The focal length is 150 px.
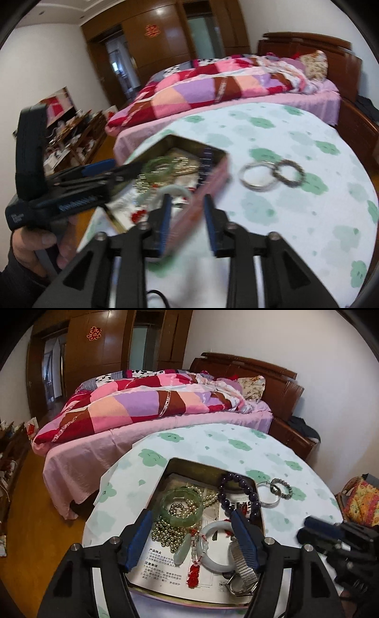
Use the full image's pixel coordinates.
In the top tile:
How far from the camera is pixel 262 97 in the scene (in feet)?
2.550

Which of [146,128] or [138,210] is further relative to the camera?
[146,128]

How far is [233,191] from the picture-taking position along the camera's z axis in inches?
8.63

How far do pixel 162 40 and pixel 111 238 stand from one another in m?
3.397

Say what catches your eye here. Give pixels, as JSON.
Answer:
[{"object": "silver bangle", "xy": [258, 178]}, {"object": "grey bead bracelet", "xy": [289, 174]}]

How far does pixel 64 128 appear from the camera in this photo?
1.273 m

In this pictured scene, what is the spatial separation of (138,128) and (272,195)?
813mm

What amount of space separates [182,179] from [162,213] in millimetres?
167

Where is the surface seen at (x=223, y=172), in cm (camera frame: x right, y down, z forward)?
(5.8, 1.6, 21.5)

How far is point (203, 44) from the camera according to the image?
9.263 feet

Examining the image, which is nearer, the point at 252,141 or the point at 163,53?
the point at 252,141

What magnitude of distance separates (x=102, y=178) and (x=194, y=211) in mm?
120

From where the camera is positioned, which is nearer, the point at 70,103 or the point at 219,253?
the point at 219,253

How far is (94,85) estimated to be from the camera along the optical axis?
92.34 inches

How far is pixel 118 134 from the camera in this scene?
925 millimetres

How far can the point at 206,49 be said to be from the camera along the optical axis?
9.647ft

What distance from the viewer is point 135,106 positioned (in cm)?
91.0

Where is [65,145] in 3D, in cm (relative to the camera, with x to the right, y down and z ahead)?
(-142.7, -19.4, 129.3)
